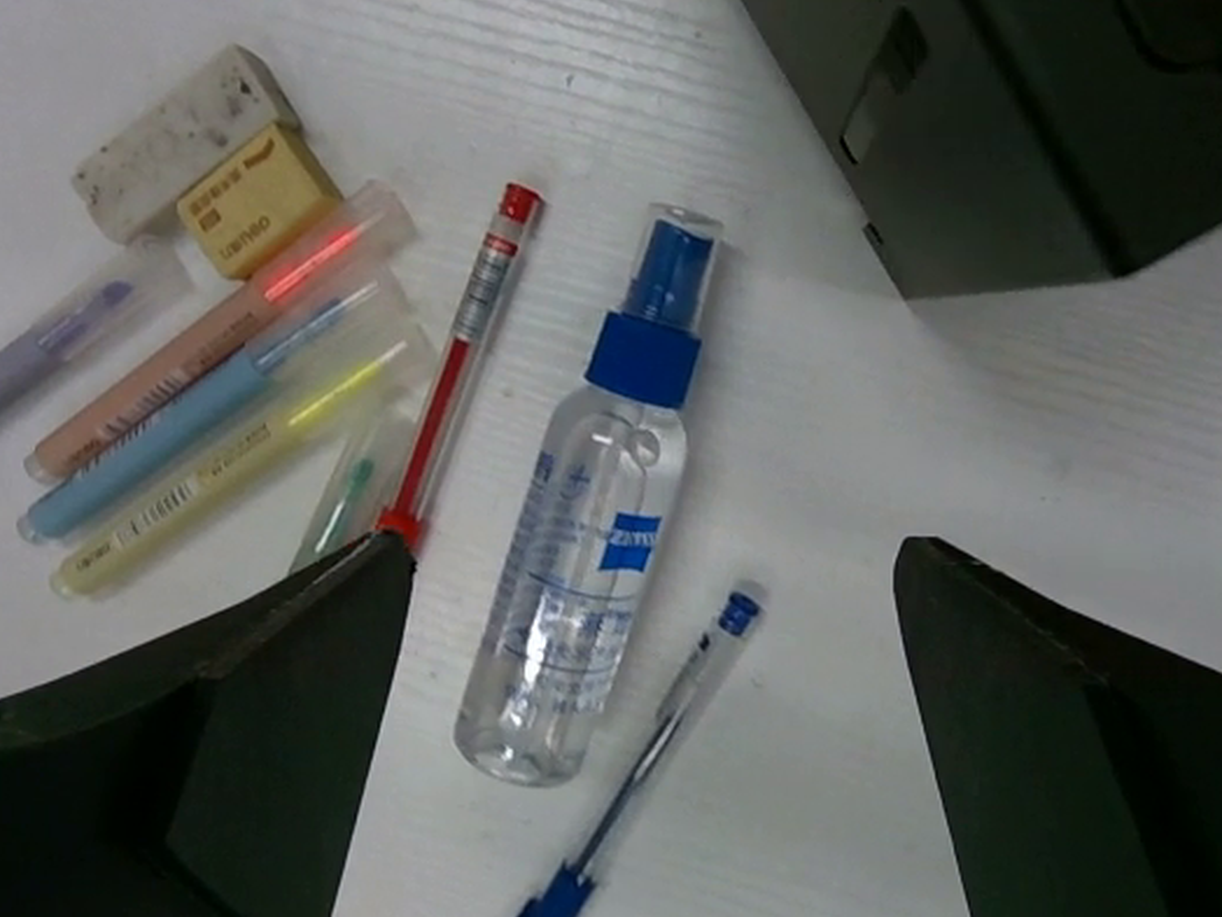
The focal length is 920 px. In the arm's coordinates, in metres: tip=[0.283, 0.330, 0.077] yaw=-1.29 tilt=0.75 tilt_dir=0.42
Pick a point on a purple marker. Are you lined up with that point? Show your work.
Purple marker: pixel (145, 278)
Spot straight below the gripper: (682, 496)
Gap right in the image ≈ -0.136 m
Gap up in the image ≈ 0.050 m
Image right, in the arm's axes = (cos(yaw), sin(yaw)) = (cos(-1.29), sin(-1.29)) = (0.277, -0.961)
Image up, in the arm's axes = (-sin(yaw), cos(yaw)) = (0.961, 0.277)
Move = gap right · image right + gap up · image up = -0.136 · (0.277, -0.961) + 0.050 · (0.961, 0.277) = (0.010, 0.145) m
Target = tip + move = (0.283, 0.330) + (0.010, 0.145) = (0.293, 0.475) m
Length of the move = √(0.010² + 0.145²) = 0.145 m
Lined up (within 0.02 m)? 0.145 ≥ 0.02, so no
